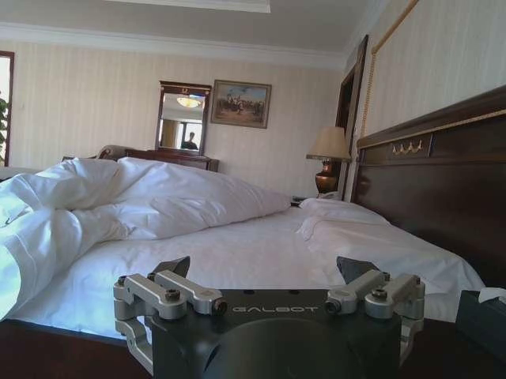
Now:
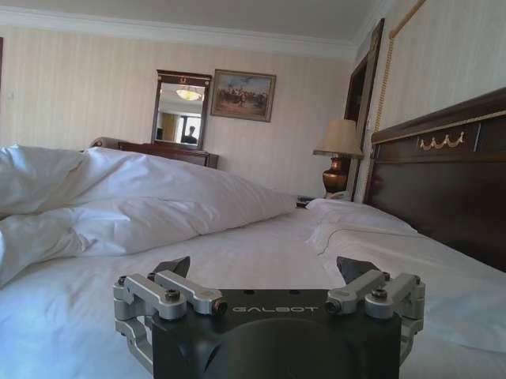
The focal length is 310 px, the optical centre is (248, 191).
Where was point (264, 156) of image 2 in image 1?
[261, 161]
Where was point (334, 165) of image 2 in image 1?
[325, 168]
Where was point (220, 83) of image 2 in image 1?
[219, 92]
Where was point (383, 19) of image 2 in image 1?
[367, 35]
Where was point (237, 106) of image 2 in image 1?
[236, 114]
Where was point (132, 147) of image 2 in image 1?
[138, 153]
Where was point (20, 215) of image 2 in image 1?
[81, 209]
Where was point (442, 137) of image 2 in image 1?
[408, 144]
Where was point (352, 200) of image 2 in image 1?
[342, 199]
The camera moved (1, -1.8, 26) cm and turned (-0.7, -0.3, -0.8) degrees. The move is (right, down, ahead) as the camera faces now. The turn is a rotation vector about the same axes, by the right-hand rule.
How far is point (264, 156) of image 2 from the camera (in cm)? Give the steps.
Match in image 1: (261, 161)
Lens distortion: small
With the camera's turn undone = (261, 161) rotated by (0.7, 0.3, 0.8) degrees = (263, 157)
Disparity in x = 263 − 264 = -1 px, too small to triangulate
Depth by eye ≈ 407.3 cm
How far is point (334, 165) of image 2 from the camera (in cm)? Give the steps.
Match in image 1: (325, 168)
Lens distortion: small
With the camera's turn undone = (325, 168) rotated by (0.7, 0.3, 0.8) degrees = (327, 165)
Disparity in x = 327 − 334 = -7 px, too small to triangulate
Depth by eye ≈ 271.2 cm
